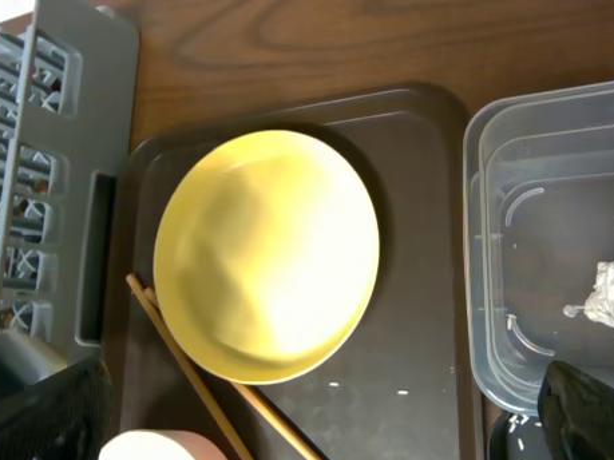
1. How far should you strafe to line up with the yellow plate at 268,246 in centimeters? No need to be exact.
The off-center distance of the yellow plate at 268,246 from the gripper centerline is 4 cm to the left.
